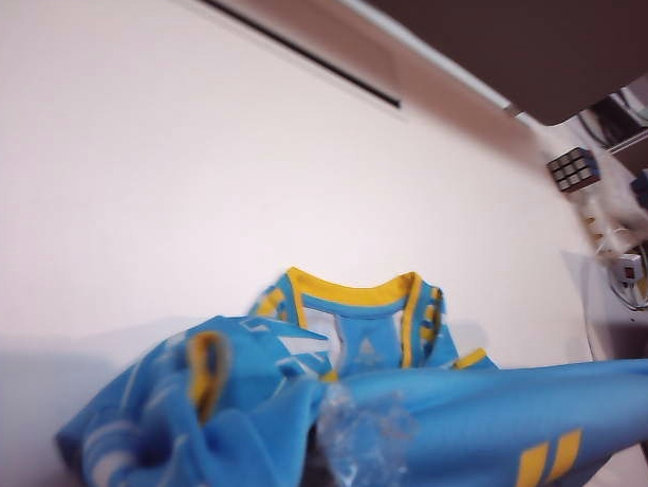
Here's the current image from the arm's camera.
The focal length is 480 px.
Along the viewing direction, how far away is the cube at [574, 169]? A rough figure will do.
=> 0.84 meters
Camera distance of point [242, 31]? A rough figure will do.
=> 0.45 meters
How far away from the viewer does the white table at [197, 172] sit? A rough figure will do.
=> 0.35 meters
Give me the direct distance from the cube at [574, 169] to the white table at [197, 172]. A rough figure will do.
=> 0.73 meters
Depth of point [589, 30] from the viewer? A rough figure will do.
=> 0.66 meters
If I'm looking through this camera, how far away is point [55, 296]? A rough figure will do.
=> 0.26 meters
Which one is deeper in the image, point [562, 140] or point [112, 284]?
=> Point [562, 140]
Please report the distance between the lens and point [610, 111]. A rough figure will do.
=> 1.30 meters
